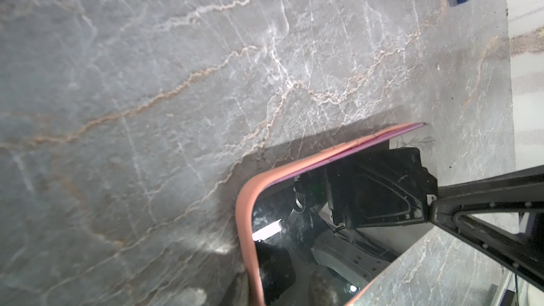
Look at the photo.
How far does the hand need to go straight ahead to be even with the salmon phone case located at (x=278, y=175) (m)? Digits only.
0.023
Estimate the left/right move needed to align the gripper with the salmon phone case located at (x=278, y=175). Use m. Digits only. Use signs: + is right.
+0.002
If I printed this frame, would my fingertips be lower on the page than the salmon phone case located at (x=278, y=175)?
yes
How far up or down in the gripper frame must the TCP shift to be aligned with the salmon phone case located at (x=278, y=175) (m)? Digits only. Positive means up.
+0.032
